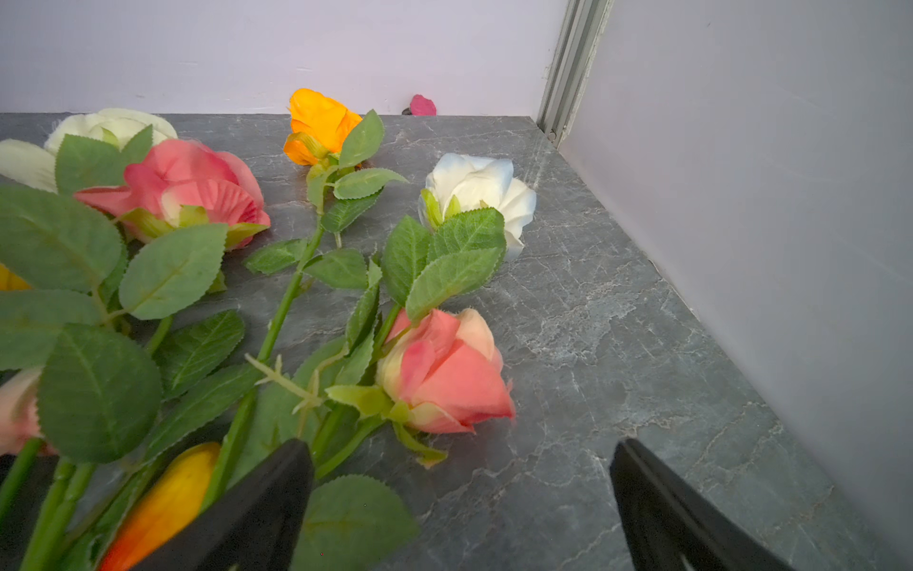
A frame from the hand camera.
A shout from the camera bounces off each object. Which of the pink rose at (439, 371) or the white-blue rose at (467, 183) sends its echo back slower?
=> the white-blue rose
Someone ordered these by distance from the lens, farthest first: the white-blue rose at (467, 183), then the pink rose at (439, 371). Is that correct or wrong?
=> correct
